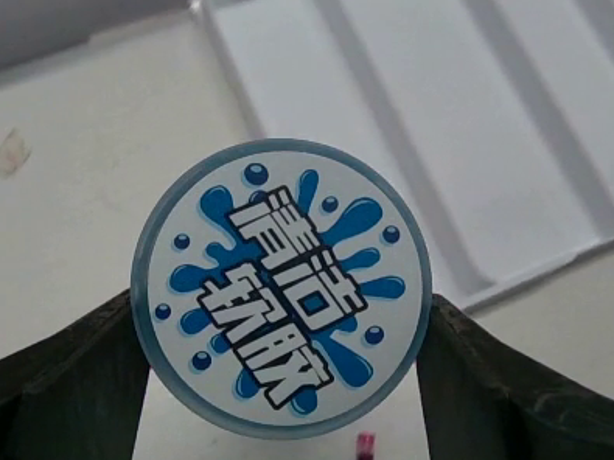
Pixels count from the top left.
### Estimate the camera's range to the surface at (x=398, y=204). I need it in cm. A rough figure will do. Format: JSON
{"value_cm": 13}

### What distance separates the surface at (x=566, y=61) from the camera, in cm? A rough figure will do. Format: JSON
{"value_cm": 44}

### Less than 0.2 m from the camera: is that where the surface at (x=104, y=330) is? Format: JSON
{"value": true}

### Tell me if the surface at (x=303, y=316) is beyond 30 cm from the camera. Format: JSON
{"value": false}

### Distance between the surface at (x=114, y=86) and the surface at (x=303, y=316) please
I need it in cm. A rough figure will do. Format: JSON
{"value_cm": 34}

